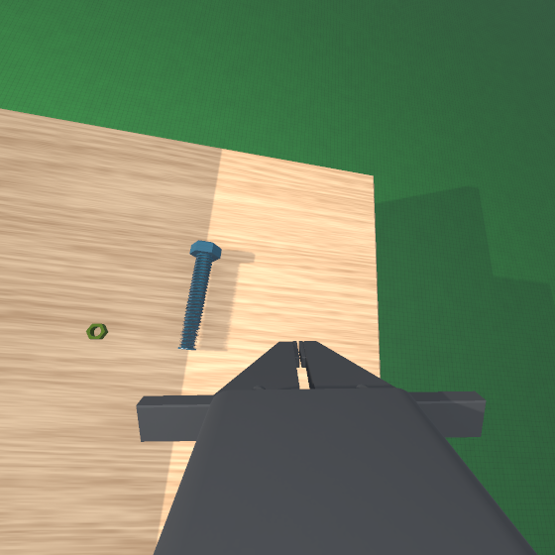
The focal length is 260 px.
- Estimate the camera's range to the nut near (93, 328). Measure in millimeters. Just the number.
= 226
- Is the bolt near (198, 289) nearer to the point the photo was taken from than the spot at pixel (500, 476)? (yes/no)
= Yes
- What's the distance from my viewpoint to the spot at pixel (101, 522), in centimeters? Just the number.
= 19.5
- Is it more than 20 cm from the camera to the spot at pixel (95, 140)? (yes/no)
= Yes
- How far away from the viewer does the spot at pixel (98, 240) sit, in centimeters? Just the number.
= 25.0
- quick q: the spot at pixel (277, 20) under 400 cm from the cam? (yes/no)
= Yes
